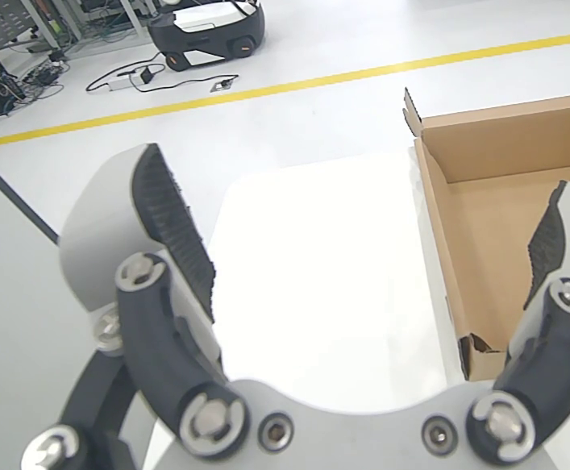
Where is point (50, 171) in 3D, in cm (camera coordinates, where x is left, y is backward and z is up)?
(122.6, -219.9, 33.9)

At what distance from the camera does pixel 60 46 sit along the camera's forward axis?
3592 millimetres

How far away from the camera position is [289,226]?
43.2 centimetres

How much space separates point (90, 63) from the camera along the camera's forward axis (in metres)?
3.154

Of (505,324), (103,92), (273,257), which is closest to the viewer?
(505,324)

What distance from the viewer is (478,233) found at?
0.345 metres

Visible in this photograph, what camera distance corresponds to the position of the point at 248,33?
2.423 m

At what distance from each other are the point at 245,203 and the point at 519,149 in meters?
0.315

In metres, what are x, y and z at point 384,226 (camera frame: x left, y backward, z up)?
(-0.102, -0.393, 0.008)

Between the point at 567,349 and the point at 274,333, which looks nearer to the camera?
the point at 567,349

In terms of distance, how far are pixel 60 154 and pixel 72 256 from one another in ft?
8.281

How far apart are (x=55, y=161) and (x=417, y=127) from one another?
2335 millimetres

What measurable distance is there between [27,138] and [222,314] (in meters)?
2.732

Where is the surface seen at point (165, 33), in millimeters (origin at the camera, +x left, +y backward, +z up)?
(765, -2393, 1257)

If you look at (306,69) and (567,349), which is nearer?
(567,349)

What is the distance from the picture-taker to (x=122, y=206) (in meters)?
0.096

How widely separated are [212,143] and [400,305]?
175.3 centimetres

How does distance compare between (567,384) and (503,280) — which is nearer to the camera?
(567,384)

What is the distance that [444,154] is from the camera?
0.379 meters

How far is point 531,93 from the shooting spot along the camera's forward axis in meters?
1.485

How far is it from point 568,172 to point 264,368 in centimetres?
35.0

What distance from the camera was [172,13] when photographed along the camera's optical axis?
7.981 ft

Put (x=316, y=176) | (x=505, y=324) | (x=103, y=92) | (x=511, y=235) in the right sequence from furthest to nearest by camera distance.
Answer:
1. (x=103, y=92)
2. (x=316, y=176)
3. (x=511, y=235)
4. (x=505, y=324)
